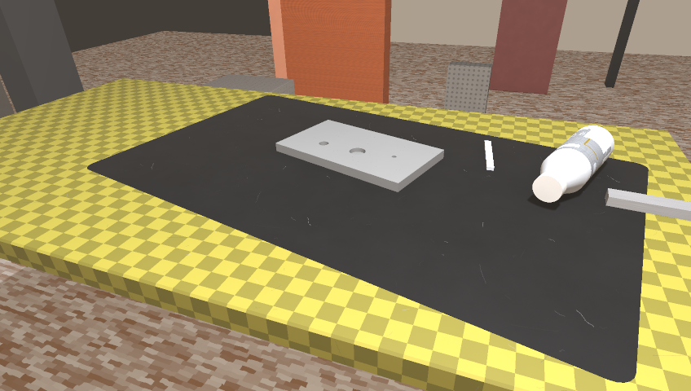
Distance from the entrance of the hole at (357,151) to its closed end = 6 mm
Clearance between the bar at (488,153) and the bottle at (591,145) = 58 mm
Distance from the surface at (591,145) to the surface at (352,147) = 285 mm
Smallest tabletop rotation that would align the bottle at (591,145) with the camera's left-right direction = 48 degrees
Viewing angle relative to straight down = 60 degrees
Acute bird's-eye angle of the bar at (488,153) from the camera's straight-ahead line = 15 degrees
